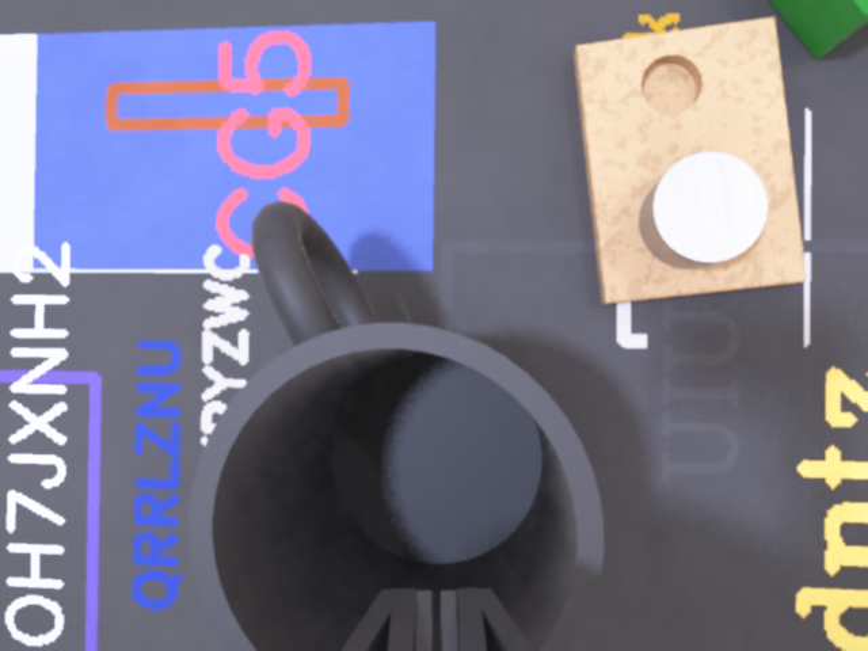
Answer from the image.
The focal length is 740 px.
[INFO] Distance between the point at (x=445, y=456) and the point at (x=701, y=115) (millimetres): 113 millimetres
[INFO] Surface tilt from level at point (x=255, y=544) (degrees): 88 deg
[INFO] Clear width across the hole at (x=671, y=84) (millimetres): 16 millimetres
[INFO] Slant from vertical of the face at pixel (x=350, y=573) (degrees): 2 deg
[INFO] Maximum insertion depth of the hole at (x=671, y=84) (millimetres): 6 millimetres
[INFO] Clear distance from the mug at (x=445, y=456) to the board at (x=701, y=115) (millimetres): 28 millimetres
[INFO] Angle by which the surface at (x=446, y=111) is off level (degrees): 0 deg
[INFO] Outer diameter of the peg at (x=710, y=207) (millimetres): 25 millimetres
